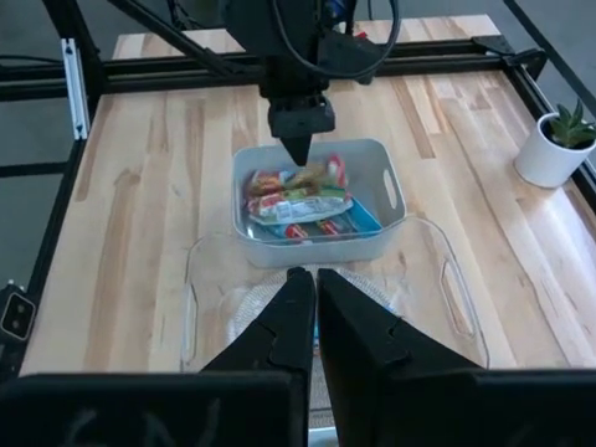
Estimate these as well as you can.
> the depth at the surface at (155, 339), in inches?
18in
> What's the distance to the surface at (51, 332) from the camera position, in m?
0.45m
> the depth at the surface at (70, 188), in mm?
573mm
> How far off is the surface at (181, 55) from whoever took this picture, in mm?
753mm
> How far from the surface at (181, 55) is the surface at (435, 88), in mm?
467mm
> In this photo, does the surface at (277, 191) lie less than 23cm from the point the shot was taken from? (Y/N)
N
